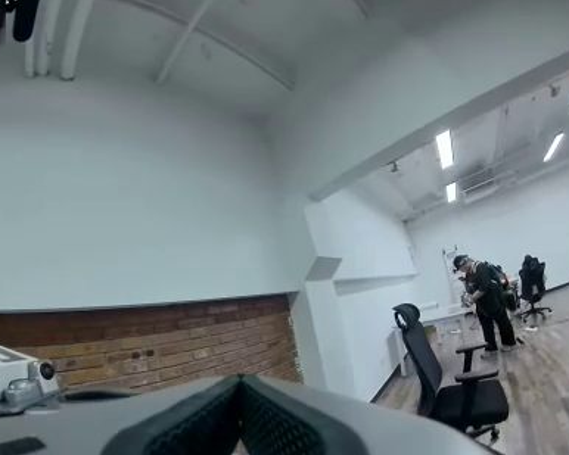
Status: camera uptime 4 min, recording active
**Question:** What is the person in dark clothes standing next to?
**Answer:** The person is standing next to a black office chair in the background.

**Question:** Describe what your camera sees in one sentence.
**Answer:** A room with white walls, a strip of brick, a wood-look floor and black office chairs, with a person in dark clothes and a cap standing on the right.

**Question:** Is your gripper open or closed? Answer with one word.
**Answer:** Closed

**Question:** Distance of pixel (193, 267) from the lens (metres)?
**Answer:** 1.10m

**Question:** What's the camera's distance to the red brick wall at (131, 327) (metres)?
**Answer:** 0.83m

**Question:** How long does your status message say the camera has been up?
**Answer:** The status message says the camera has been up for 4 minutes.

